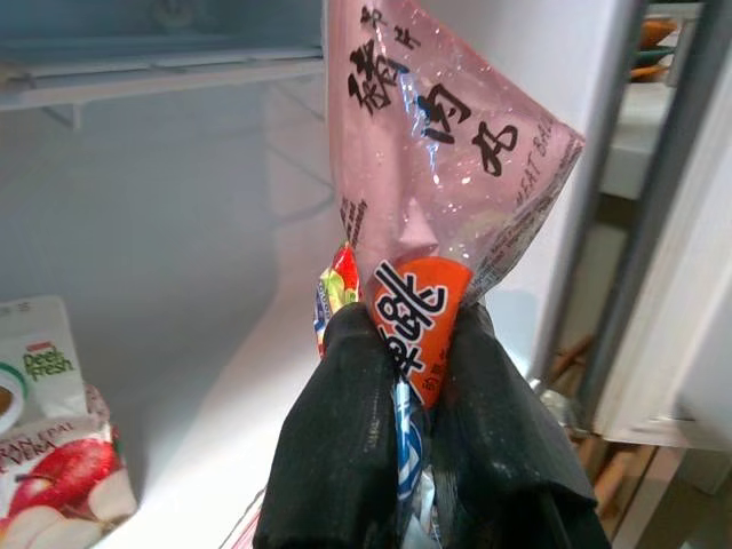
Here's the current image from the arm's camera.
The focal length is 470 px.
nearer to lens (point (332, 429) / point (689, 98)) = Point (332, 429)
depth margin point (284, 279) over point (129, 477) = 137mm
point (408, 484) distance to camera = 68mm
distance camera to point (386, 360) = 67mm
